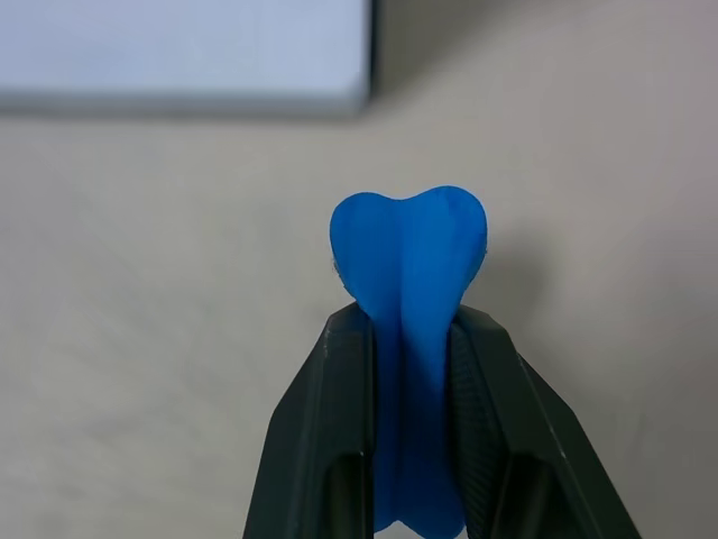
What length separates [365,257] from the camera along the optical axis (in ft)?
0.282

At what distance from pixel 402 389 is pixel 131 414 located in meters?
0.088

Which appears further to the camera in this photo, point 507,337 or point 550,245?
point 550,245

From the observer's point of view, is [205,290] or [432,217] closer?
[432,217]

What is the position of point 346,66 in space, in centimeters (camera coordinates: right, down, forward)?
(-0.2, -6.8, 14.8)

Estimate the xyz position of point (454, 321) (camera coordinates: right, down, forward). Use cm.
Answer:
(1.8, 1.0, 8.1)

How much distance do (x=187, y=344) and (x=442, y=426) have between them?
8.5 centimetres

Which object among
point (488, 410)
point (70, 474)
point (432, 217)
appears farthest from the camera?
point (70, 474)

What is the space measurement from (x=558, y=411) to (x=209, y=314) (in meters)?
0.103

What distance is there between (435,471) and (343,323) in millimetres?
31

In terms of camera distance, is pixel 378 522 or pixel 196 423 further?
pixel 196 423

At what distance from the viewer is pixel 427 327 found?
80 mm

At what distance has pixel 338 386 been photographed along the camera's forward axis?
0.216 ft

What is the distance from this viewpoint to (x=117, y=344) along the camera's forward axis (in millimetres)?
134

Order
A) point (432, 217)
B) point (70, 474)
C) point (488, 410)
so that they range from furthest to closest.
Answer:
point (70, 474), point (432, 217), point (488, 410)

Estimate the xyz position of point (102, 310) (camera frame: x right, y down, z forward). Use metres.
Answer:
(-0.079, 0.013, 0.138)

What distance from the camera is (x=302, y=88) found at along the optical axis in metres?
0.153

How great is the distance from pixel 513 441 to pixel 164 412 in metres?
0.102

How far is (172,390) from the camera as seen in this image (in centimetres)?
12.8

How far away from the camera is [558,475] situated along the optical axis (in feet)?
0.192

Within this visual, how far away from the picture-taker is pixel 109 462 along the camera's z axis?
0.122m

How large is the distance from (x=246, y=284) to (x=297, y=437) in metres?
0.082

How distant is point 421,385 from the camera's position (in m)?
0.080
